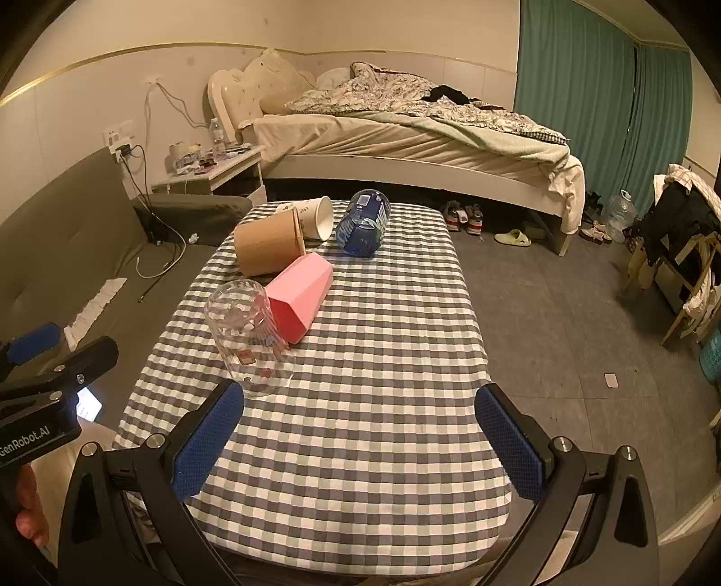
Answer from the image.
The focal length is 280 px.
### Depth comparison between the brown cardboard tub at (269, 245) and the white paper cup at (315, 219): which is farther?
the white paper cup

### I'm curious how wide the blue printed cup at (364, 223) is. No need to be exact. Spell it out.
six centimetres

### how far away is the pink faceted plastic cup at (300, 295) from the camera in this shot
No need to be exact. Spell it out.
twenty-seven centimetres

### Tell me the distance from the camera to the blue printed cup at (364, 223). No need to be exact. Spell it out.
thirty-seven centimetres

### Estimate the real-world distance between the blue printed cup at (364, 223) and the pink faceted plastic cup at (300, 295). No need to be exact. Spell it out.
sixteen centimetres

